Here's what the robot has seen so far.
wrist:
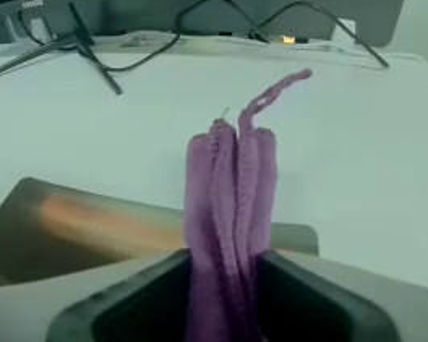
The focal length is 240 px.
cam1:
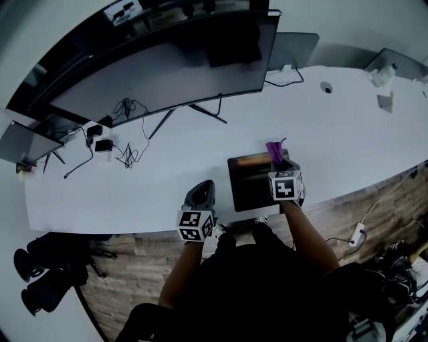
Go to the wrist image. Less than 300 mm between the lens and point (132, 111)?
Yes.

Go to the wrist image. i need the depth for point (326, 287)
69 mm.

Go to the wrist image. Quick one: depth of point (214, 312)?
99 mm.

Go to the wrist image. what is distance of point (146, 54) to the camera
353 mm.

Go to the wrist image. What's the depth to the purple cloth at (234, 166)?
99 mm.

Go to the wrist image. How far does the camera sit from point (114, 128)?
231 mm.

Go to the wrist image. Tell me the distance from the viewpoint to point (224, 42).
377 mm.

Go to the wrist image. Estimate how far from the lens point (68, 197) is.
176 mm.

